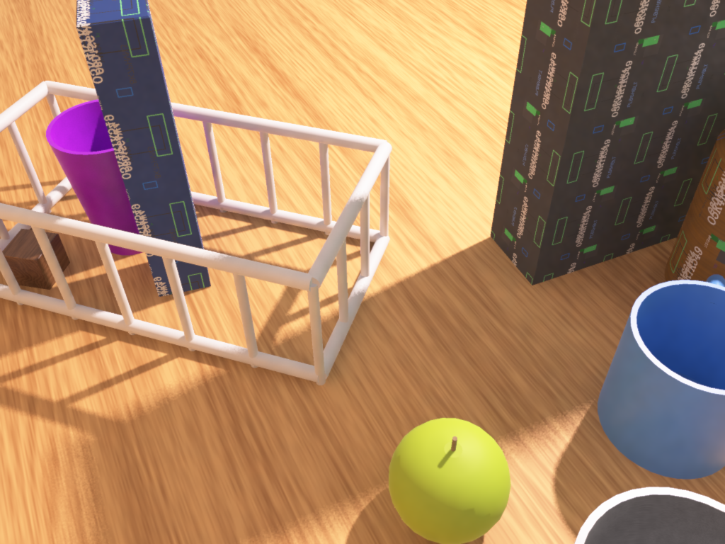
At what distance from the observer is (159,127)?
42.3cm

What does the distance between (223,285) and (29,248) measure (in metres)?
0.14

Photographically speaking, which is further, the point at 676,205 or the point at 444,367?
the point at 676,205

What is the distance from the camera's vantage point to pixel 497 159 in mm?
635

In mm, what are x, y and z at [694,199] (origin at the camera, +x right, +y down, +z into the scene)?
(223, -49, 470)

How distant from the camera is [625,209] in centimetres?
50.3

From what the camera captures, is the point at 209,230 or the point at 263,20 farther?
the point at 263,20

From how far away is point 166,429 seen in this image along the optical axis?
1.422 feet

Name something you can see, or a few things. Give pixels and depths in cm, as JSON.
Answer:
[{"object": "box", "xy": [141, 128], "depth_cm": 42.0}]

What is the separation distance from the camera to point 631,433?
0.40m

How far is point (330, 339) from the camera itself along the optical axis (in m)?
0.47

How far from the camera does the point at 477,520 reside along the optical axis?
13.63 inches

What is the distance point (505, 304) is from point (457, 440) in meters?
0.18

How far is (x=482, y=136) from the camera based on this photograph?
26.08 inches

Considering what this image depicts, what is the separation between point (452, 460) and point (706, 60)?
29.3cm

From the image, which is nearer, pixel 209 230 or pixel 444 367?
pixel 444 367

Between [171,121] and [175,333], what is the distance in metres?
0.14

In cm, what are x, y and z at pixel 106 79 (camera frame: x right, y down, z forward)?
(-14.4, -10.8, 39.4)
